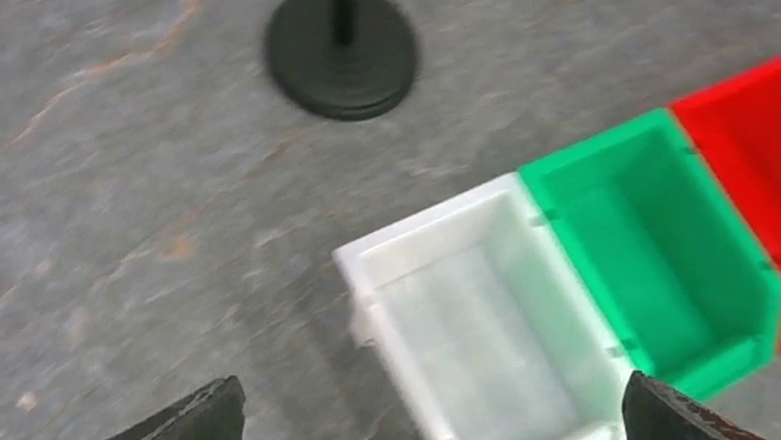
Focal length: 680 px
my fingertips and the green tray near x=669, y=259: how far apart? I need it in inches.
15.2 inches
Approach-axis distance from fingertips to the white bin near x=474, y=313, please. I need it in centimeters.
21.2 centimeters
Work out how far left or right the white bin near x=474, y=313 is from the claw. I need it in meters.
right 0.025 meters
